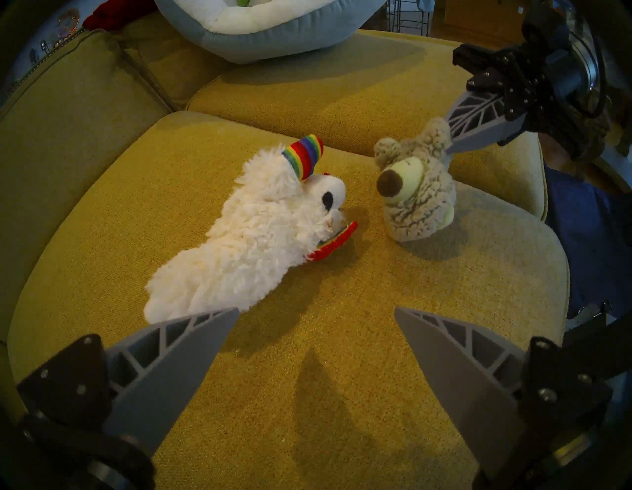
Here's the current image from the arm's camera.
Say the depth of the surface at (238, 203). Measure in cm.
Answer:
15.6 cm
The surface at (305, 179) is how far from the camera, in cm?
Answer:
17.9 cm
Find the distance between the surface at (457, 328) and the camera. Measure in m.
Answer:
0.080 m
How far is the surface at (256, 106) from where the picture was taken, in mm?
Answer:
404 mm
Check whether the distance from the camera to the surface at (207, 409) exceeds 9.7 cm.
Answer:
yes
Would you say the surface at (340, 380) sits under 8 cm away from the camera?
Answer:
no
